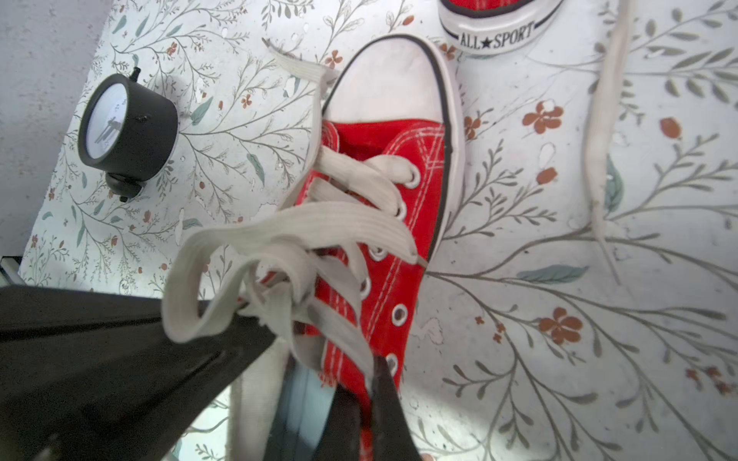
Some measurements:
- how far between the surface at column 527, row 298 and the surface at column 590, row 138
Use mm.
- Best guess: 77 millimetres.
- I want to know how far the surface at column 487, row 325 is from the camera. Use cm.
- Its depth is about 12.9 centimetres.
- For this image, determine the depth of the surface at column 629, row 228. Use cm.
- 11.3 centimetres or so.
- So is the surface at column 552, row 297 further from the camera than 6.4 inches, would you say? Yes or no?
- No.
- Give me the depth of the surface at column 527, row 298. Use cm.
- About 12.4 centimetres from the camera.
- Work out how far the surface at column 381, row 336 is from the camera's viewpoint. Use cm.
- About 9.6 centimetres from the camera.
